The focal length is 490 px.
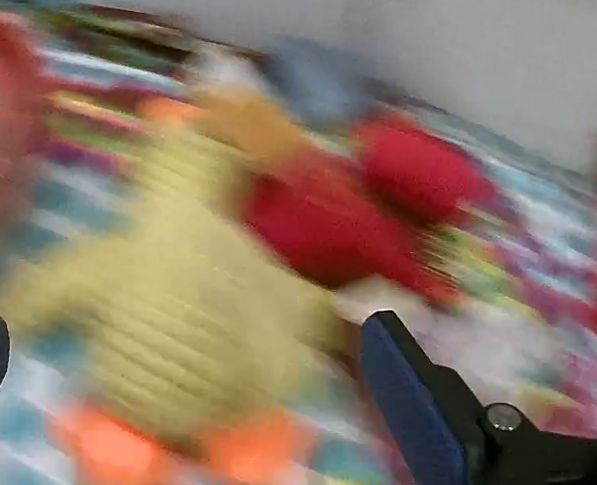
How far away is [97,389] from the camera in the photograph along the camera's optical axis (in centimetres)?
16.8

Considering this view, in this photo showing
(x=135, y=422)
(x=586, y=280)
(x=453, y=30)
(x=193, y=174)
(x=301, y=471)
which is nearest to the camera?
(x=135, y=422)

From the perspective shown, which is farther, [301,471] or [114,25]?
[114,25]

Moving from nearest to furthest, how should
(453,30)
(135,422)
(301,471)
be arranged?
(135,422)
(301,471)
(453,30)

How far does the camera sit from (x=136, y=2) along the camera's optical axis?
381 millimetres

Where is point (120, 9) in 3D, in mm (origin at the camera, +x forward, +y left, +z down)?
(364, 147, -200)

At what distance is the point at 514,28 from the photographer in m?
0.330

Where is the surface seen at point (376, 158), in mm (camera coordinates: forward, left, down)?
(286, -48, -48)

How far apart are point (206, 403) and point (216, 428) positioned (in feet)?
0.045

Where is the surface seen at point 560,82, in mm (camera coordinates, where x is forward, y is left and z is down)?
(352, -226, -121)

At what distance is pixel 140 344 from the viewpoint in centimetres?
15.5

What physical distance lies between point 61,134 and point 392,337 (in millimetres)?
273

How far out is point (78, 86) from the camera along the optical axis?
1.058ft

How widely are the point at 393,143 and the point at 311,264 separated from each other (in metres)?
0.100

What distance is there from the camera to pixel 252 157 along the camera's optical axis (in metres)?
0.250

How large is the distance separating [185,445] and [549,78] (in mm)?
373

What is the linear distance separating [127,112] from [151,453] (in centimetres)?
23.7

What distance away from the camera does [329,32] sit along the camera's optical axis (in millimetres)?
372

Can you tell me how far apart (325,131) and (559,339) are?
0.714 ft

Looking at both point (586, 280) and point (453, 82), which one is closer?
point (586, 280)

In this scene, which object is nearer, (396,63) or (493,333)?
(493,333)

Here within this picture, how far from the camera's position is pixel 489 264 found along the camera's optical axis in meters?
0.303

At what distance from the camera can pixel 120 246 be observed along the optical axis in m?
0.197
